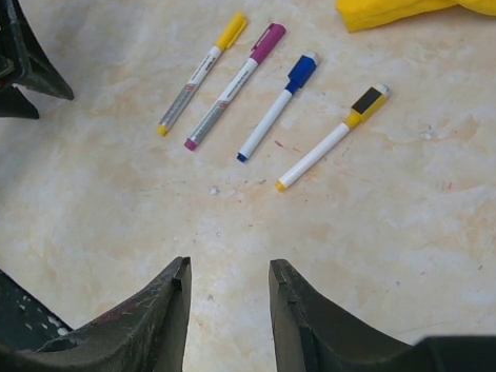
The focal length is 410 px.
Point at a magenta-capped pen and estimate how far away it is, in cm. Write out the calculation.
Pixel: (275, 31)
Opposite edges: (187, 148), (280, 24)
Apparent size = √((280 − 187)² + (148 − 24)²) = 155 px
Real size ≈ 14.0 cm
Distance from the camera = focal length × real size / apparent size = 410 × 14.0 / 155 = 37.0 cm
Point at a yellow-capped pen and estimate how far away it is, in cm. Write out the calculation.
Pixel: (237, 24)
Opposite edges: (160, 134), (243, 16)
Apparent size = √((243 − 160)² + (134 − 16)²) = 144 px
Real size ≈ 13.9 cm
Distance from the camera = focal length × real size / apparent size = 410 × 13.9 / 144 = 39.6 cm
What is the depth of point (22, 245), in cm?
42.3
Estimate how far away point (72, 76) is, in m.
0.481
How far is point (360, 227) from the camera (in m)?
0.296
